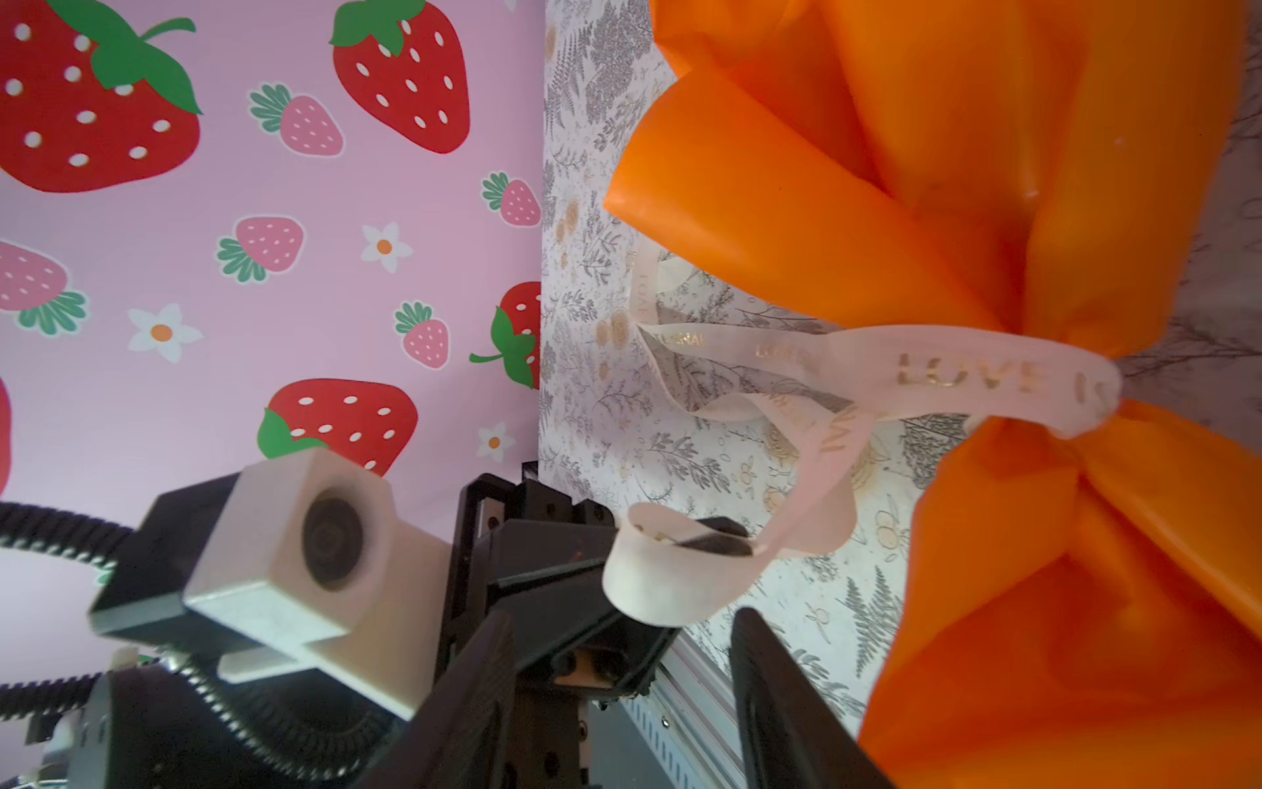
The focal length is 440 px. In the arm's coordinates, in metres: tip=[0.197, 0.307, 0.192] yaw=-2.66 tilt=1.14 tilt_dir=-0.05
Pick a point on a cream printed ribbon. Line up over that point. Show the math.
Cream printed ribbon: pixel (904, 371)
Going straight down, the gripper lands at: (1004, 518)
Offset right in the image: about 0.010 m (measured parallel to the ground, though from here the point appears left of the landing spot)
Offset up in the image: about 0.054 m
Image right, in the arm's axes = (cos(yaw), sin(yaw)) = (cos(-2.66), sin(-2.66)) = (-0.886, -0.463)
Image up, in the arm's axes = (-sin(yaw), cos(yaw)) = (0.463, -0.886)
Move = offset right * image right + offset up * image up = 0.010 * (-0.886, -0.463) + 0.054 * (0.463, -0.886) = (0.016, -0.052) m
Target = tip + move = (0.197, 0.307) + (0.016, -0.052) = (0.213, 0.255) m
Length of the move = sqrt(0.016^2 + (-0.052)^2) = 0.054 m
Lined up already (within 0.02 m)? 0.054 >= 0.02, so no
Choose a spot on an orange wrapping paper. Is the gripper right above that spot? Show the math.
Orange wrapping paper: pixel (913, 160)
Going straight down, the gripper lands at: (1004, 518)
Offset right in the image: about 0.005 m (measured parallel to the ground, though from here the point appears left of the landing spot)
Offset up in the image: about 0.119 m
Image right, in the arm's axes = (cos(yaw), sin(yaw)) = (cos(-2.66), sin(-2.66)) = (-0.886, -0.463)
Image up, in the arm's axes = (-sin(yaw), cos(yaw)) = (0.463, -0.886)
Move = offset right * image right + offset up * image up = 0.005 * (-0.886, -0.463) + 0.119 * (0.463, -0.886) = (0.051, -0.108) m
Target = tip + move = (0.197, 0.307) + (0.051, -0.108) = (0.248, 0.199) m
Length of the move = sqrt(0.051^2 + (-0.108)^2) = 0.119 m
Lined up (within 0.02 m)? 0.119 >= 0.02, so no
